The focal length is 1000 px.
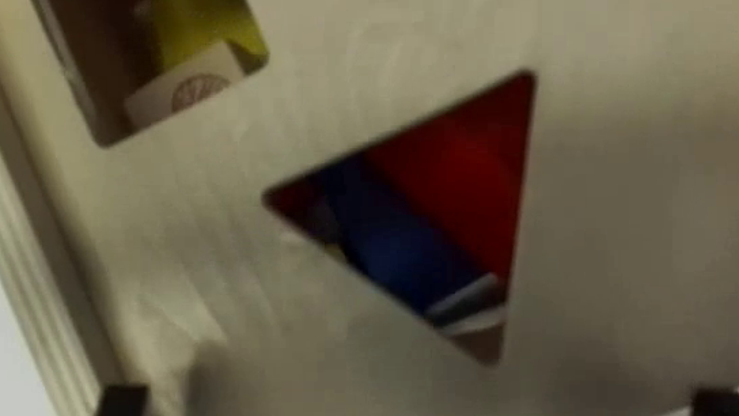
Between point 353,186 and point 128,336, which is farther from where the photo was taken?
point 353,186

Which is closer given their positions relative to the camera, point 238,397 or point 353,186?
point 238,397

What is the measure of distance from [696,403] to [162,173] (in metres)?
0.09

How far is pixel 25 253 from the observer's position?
0.16 m

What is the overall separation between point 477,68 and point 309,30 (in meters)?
0.03

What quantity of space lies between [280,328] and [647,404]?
60 mm

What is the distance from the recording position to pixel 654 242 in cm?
16.3

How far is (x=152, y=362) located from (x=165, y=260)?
0.02 m

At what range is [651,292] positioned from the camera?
6.42 inches

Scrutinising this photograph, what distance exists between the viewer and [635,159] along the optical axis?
0.16 meters

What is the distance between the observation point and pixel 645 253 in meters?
0.16

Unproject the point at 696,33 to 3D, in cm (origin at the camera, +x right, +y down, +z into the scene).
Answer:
(4.8, -2.6, 16.2)

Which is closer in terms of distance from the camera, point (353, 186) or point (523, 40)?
point (523, 40)

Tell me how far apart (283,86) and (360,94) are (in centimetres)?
1.3

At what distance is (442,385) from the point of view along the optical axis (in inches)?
6.54

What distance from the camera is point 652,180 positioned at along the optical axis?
0.534 feet

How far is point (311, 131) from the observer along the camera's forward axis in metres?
0.17

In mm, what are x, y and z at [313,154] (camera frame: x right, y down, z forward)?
(-10, -9, 167)

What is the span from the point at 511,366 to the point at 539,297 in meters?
0.01

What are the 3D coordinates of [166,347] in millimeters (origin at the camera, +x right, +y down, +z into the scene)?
(-35, 24, 169)

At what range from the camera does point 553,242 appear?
164 mm
